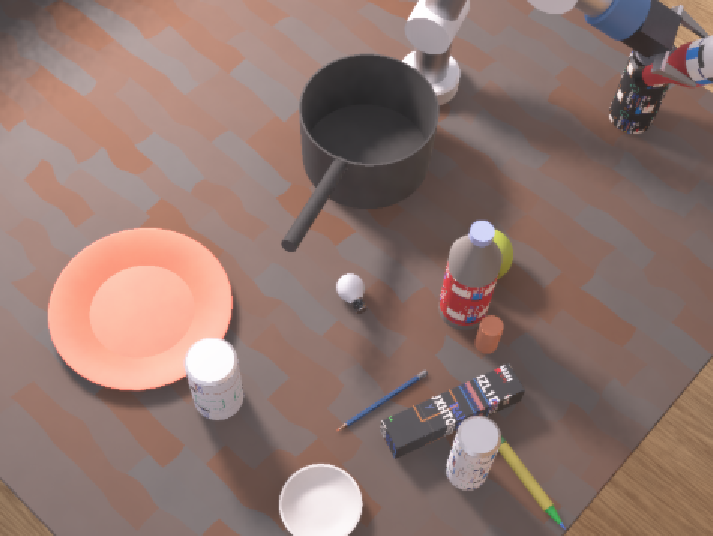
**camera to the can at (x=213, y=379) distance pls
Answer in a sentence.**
The camera is 1.28 m from the can at (x=213, y=379).

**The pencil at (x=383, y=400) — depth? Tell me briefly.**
Close to 1.40 m.

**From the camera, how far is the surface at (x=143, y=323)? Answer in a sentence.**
The depth is 1.45 m.

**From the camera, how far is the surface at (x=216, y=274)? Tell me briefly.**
1.48 m, roughly.

